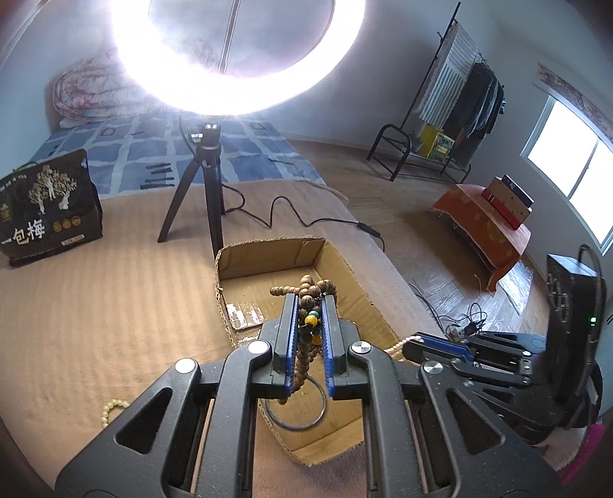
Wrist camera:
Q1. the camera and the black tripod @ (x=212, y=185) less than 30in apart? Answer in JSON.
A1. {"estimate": true}

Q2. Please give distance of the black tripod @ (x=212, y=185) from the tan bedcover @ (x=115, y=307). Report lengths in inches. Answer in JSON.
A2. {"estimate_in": 8.3}

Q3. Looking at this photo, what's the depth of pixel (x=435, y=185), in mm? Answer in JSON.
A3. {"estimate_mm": 2094}

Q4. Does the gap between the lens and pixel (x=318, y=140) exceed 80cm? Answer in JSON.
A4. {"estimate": true}

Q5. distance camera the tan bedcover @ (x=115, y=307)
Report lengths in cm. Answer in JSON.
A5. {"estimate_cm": 22.3}

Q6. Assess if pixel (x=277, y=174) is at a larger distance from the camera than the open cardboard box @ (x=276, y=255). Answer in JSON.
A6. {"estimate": true}

